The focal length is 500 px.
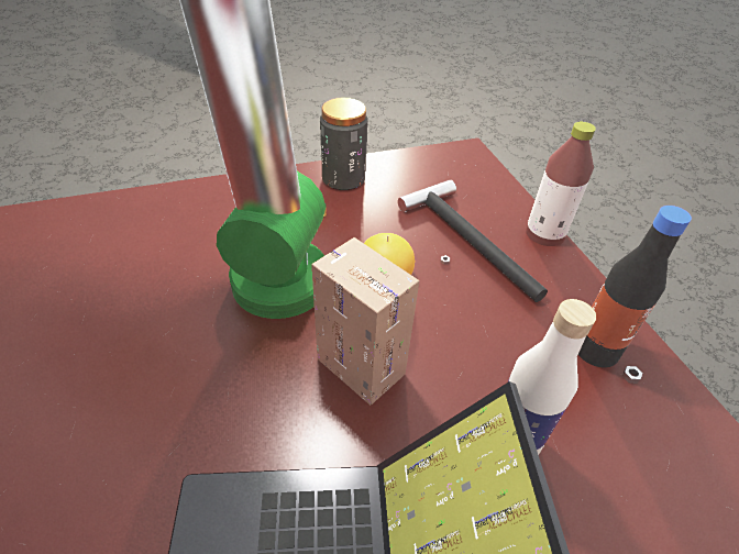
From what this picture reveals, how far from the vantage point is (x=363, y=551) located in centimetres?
48.9

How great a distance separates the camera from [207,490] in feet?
1.719

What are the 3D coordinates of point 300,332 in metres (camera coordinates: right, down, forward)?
(-0.095, 0.076, 0.692)

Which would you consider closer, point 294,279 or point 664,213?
point 664,213

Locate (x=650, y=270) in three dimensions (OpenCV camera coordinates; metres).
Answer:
(0.308, -0.007, 0.560)

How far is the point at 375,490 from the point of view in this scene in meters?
0.532

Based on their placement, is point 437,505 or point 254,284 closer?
point 437,505

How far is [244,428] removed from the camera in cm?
58.9

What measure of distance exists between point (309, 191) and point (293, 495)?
372 millimetres

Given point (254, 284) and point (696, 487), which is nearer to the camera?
point (696, 487)

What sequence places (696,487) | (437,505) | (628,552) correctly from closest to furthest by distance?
(437,505) → (628,552) → (696,487)

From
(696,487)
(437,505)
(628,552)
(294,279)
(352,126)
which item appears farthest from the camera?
(352,126)

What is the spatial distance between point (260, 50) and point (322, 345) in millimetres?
339

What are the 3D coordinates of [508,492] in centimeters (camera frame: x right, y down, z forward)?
(11.0, 17.2, 40.4)

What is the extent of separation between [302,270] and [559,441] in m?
0.393

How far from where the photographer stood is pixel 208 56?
1.592 feet

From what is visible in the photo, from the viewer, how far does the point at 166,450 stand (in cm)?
56.6

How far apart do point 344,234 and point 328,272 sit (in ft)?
1.041

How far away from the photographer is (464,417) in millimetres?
475

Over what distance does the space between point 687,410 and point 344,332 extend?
1.436 feet

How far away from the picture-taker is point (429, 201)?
885 mm

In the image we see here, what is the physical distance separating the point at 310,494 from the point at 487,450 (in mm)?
201

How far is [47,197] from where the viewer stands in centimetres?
194.4
